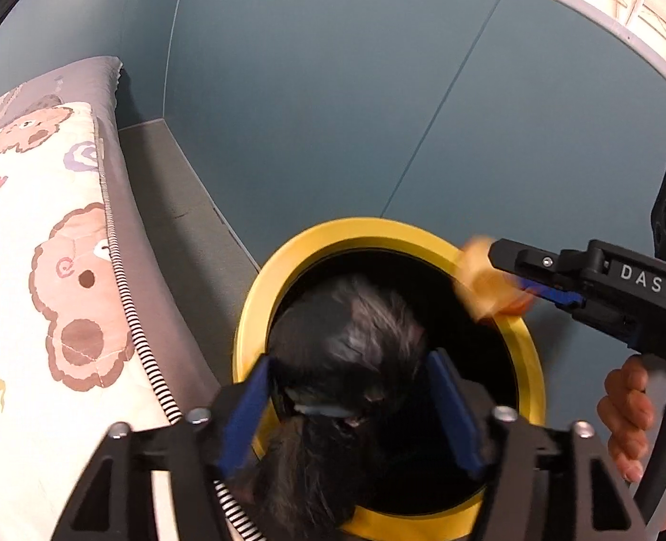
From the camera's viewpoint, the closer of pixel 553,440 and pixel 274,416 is pixel 553,440.
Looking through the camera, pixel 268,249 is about 78 cm away.
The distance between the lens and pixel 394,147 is 39 cm.
